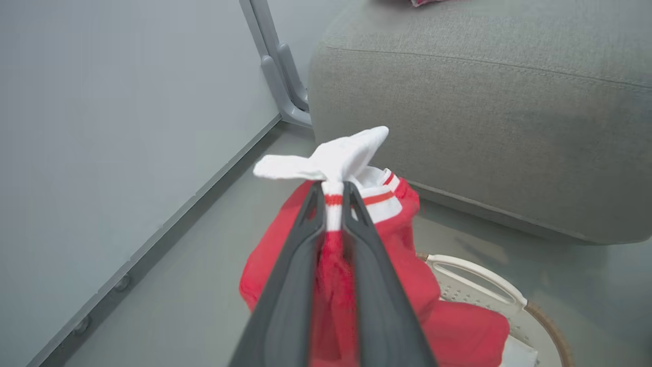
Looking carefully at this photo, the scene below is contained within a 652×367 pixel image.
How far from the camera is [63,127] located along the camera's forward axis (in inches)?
13.57

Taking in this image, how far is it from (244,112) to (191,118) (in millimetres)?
140

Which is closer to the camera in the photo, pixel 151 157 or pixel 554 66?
pixel 554 66

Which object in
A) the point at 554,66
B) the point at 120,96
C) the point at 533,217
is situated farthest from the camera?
the point at 120,96

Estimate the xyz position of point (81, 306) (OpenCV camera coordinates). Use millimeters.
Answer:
(-456, 244, 430)

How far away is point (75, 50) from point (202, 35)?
211mm

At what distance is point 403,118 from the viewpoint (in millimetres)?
353

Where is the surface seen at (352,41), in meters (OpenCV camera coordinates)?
(0.040, -0.200, 0.365)

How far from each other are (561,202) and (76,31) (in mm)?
703

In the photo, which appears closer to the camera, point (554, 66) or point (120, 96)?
point (554, 66)

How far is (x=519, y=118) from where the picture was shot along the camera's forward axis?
0.277 m

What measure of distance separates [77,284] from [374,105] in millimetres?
599

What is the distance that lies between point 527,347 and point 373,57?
0.416 metres

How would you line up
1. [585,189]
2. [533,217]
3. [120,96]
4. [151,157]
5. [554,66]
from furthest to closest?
[151,157], [120,96], [533,217], [585,189], [554,66]

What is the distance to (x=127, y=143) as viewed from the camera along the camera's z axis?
42.4 cm

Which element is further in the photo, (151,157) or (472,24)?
(151,157)

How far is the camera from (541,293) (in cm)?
39.4

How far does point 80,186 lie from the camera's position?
38.3 cm

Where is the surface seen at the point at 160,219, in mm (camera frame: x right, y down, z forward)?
(-353, 95, 519)

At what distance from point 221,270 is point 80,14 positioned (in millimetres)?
487

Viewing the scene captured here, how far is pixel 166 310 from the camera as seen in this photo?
0.481 meters

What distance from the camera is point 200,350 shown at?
16.70 inches

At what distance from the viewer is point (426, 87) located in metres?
0.317
